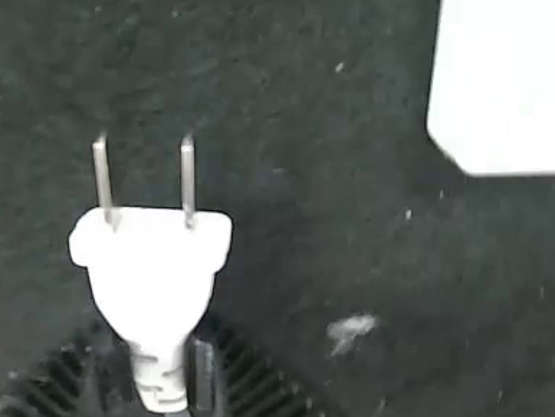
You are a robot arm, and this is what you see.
[request] Give the depth of point (476, 348) relative to the camera. Tell me briefly.
[reply] Close to 15 cm.
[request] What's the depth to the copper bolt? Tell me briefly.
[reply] The camera can't see the copper bolt from here.
[request] Guess how far point (95, 410) is from the lens. Tell me briefly.
[reply] 10 cm, roughly.
